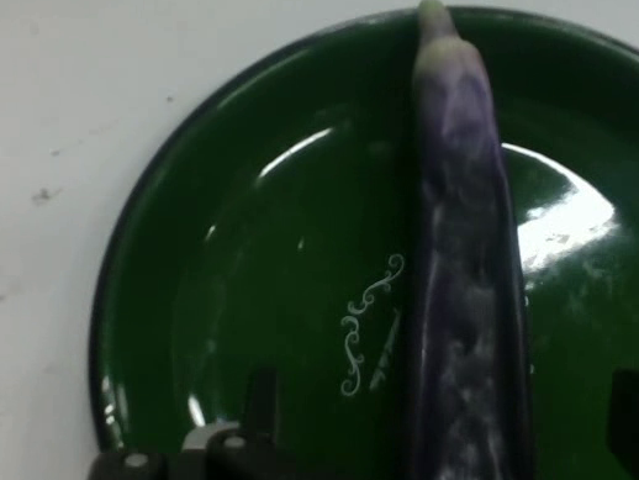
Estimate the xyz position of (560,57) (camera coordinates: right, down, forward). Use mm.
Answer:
(86, -65, 270)

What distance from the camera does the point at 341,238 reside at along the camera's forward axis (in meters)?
0.278

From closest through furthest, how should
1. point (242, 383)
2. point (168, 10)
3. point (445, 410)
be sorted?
point (445, 410), point (242, 383), point (168, 10)

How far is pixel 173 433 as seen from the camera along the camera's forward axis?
0.814 ft

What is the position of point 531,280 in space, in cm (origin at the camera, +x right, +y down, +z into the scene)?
(7.5, 1.5, 26.6)

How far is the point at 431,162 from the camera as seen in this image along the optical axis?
0.249m

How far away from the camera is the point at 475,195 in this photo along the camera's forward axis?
0.241m

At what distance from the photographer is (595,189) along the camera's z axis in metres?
0.276

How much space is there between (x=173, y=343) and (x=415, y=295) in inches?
3.46

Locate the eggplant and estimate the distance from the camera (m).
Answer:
[464, 328], 0.227 m

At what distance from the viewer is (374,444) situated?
250mm

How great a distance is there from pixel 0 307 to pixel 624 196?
235 mm

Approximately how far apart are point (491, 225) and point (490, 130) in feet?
0.108

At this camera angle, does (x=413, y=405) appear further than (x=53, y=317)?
No

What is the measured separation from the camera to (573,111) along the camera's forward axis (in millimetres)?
279

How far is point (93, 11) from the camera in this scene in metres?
0.335

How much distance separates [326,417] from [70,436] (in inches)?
3.55

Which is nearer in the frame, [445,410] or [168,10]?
[445,410]
